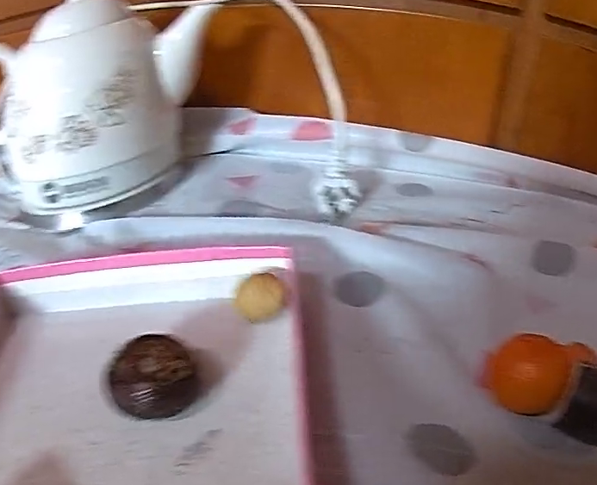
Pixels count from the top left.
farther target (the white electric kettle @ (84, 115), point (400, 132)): Point (400, 132).
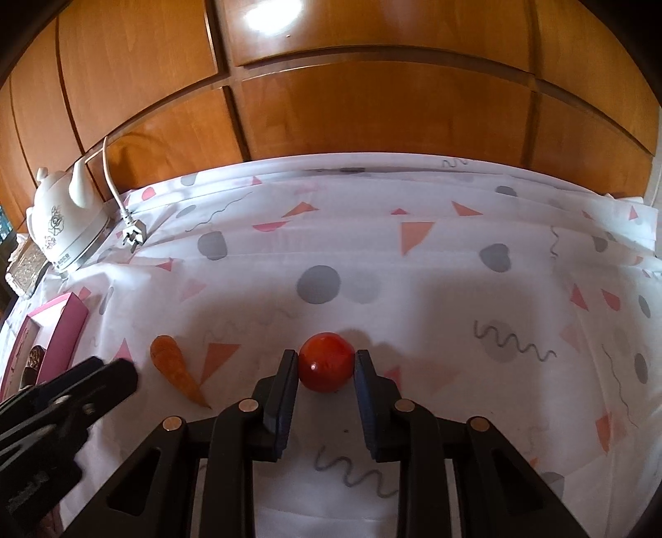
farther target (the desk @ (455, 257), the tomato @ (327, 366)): The desk.
